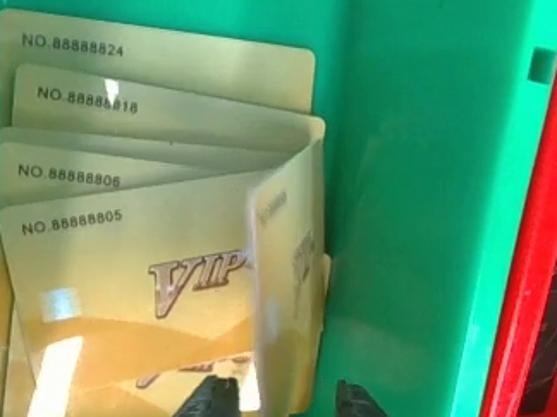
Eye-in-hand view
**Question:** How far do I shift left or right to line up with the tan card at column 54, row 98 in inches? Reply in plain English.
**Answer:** It comes to 2.3 in to the left.

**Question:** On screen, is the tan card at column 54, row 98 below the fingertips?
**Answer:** No.

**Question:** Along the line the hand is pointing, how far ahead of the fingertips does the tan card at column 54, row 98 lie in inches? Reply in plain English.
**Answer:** About 2.7 in, forward only.

